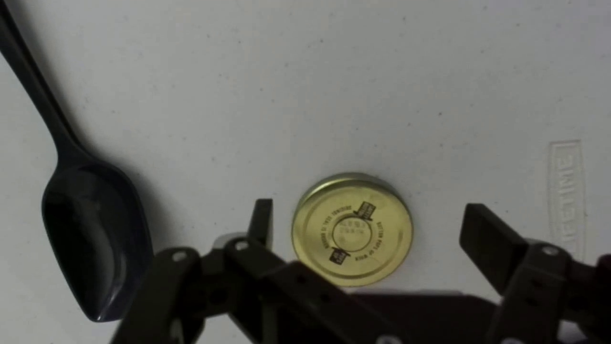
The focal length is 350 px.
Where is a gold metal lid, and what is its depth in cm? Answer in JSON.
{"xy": [353, 228], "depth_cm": 18.6}
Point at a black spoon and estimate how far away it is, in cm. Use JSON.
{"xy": [94, 219], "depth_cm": 17.7}
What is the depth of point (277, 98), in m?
0.177
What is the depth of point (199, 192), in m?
0.194
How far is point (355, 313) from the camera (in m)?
0.078
